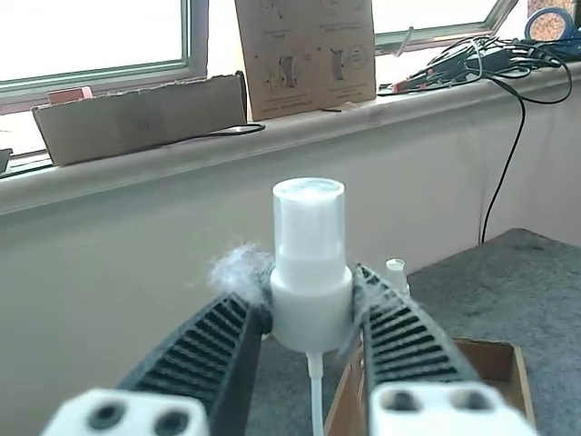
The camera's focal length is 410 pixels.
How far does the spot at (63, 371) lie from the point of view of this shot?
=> around 423 millimetres
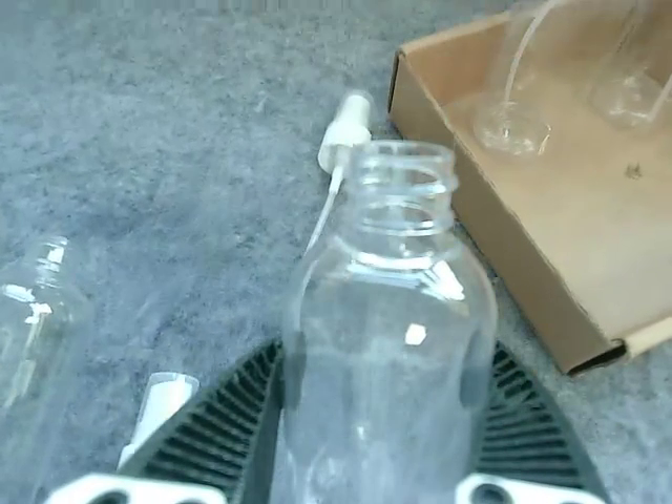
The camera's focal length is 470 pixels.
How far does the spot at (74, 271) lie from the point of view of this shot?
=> around 198 millimetres
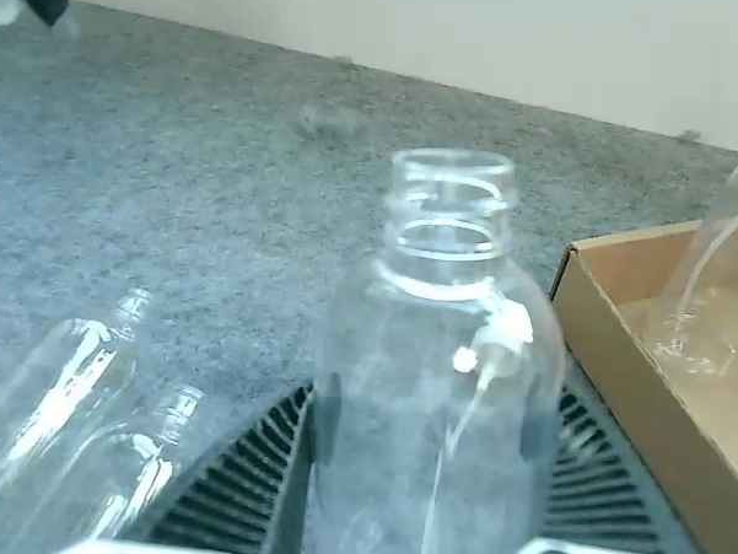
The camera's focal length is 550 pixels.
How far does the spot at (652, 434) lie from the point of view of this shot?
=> around 193 millimetres
